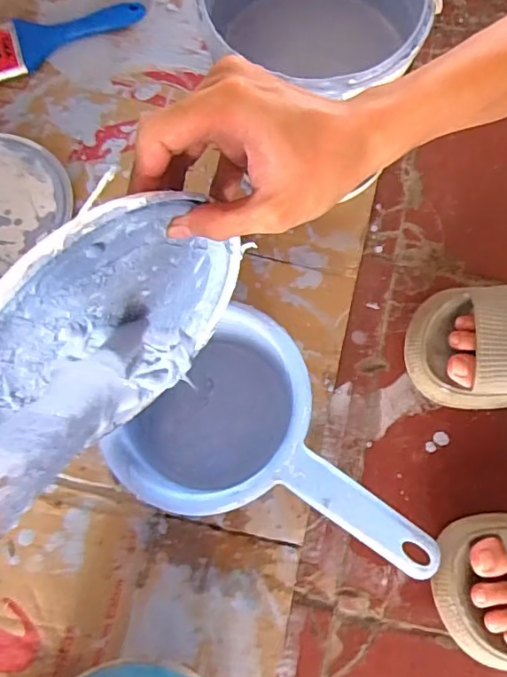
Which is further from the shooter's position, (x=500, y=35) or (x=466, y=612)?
(x=466, y=612)

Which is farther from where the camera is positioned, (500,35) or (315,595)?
(315,595)

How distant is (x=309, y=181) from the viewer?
0.259 m

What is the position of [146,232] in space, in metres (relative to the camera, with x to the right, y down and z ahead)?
(-0.052, -0.053, 0.272)

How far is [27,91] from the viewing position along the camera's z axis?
0.599m

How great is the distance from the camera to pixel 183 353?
0.376 metres

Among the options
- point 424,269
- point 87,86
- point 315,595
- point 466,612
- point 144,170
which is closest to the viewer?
point 144,170

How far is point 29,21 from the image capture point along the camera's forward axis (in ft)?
2.014

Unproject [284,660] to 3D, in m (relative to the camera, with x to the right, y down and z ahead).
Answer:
(0.028, 0.258, 0.450)

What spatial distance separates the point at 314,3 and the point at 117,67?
0.232 metres

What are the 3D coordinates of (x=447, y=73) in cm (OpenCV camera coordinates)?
(10.0, -13.6, 26.0)

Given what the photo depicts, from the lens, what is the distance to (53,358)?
0.284 metres

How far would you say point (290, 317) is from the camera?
52.1 cm

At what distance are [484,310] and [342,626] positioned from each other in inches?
11.58

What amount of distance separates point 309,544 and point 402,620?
9.7cm

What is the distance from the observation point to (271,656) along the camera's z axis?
451 millimetres

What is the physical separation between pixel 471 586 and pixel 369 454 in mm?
130

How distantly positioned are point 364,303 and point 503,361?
139mm

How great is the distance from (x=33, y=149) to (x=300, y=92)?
1.348ft

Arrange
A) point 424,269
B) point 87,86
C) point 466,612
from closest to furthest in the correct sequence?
point 466,612, point 424,269, point 87,86

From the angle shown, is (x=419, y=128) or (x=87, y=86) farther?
(x=87, y=86)

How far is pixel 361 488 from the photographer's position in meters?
0.360

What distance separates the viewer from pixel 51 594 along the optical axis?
0.481 meters
